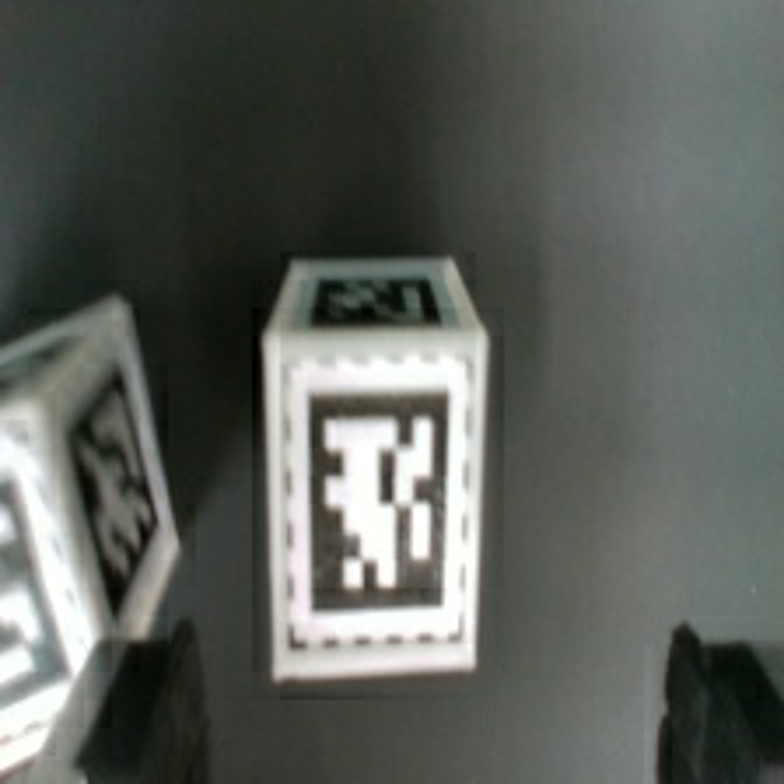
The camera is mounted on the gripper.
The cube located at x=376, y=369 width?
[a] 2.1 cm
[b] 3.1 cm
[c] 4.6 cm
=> b
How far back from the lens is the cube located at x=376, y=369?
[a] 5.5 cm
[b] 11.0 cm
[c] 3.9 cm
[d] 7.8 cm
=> d
